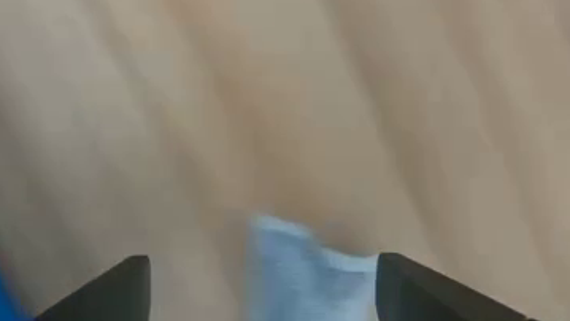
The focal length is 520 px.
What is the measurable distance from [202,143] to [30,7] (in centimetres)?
5.9

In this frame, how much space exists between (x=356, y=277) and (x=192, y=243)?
0.049m

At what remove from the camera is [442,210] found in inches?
6.03

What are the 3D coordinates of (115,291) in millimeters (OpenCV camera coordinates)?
(-27, 21, 78)

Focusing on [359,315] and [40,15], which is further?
[359,315]

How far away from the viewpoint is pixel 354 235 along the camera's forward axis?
0.152 m

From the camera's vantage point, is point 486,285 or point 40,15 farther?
point 486,285

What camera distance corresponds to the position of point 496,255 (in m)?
0.156

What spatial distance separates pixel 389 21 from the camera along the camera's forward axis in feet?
0.466

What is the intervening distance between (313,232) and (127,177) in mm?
56

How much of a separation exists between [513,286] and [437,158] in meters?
0.046

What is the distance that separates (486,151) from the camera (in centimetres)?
15.2

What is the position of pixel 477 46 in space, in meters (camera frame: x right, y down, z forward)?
(0.051, -0.030, 0.147)

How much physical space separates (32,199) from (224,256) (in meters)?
0.058

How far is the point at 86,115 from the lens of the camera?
0.453ft

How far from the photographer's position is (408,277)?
95 millimetres

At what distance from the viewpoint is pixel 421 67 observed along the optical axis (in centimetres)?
14.5

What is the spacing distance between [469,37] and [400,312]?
8.3 centimetres

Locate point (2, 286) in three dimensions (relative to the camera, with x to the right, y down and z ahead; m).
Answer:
(-0.083, 0.037, 0.140)

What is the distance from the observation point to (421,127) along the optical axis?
0.488 feet
